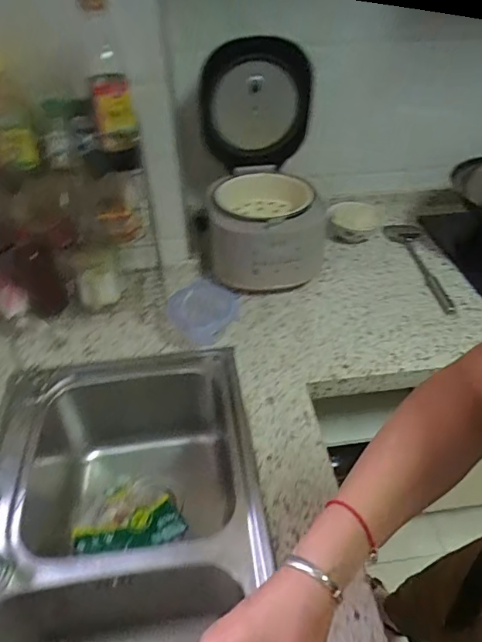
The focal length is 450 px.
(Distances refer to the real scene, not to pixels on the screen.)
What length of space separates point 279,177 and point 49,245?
492 millimetres

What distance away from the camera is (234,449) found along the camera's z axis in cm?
68.1

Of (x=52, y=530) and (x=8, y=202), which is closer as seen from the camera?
(x=8, y=202)

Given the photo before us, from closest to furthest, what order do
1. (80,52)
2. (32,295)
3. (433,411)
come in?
(433,411) → (80,52) → (32,295)

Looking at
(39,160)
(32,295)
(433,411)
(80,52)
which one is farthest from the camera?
(32,295)

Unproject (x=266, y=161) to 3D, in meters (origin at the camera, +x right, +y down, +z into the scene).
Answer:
(0.057, -0.358, 1.004)

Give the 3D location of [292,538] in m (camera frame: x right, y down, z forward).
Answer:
(0.066, 0.281, 0.574)

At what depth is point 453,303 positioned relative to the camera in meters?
0.922

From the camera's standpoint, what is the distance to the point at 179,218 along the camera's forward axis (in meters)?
0.927

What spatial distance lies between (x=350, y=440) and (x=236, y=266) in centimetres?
49.8

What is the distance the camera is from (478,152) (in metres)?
1.091

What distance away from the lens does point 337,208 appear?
42.42 inches

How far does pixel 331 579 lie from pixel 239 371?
513mm

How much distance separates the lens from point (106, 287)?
0.841 metres

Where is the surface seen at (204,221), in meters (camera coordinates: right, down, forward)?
(-0.086, -0.236, 1.057)

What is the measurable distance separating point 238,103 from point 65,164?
0.376 meters

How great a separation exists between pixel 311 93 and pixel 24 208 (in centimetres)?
59.9

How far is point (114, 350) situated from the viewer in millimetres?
834

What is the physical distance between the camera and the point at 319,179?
3.865ft

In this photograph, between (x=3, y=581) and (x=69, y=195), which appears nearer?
(x=3, y=581)

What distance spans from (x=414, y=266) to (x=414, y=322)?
185 mm

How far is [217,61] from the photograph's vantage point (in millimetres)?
782
